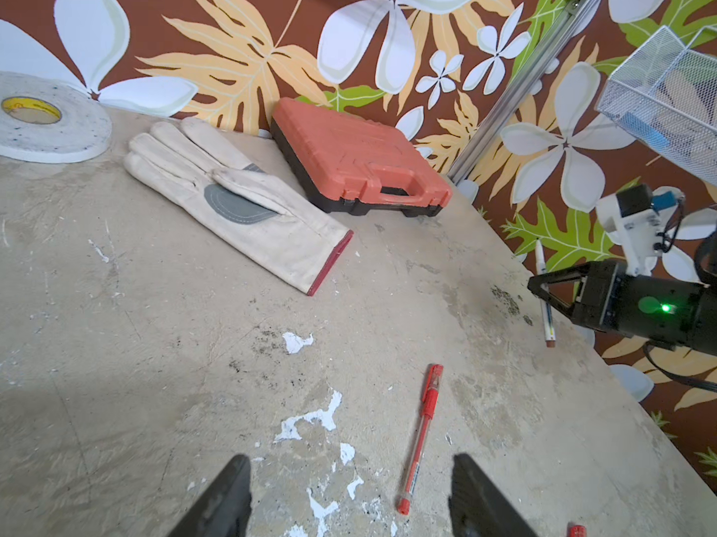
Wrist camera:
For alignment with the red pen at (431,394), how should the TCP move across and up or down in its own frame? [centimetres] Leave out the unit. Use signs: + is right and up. [+7.8, -14.8]
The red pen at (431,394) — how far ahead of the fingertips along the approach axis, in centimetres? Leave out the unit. 18.5
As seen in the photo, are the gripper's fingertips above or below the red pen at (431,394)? below
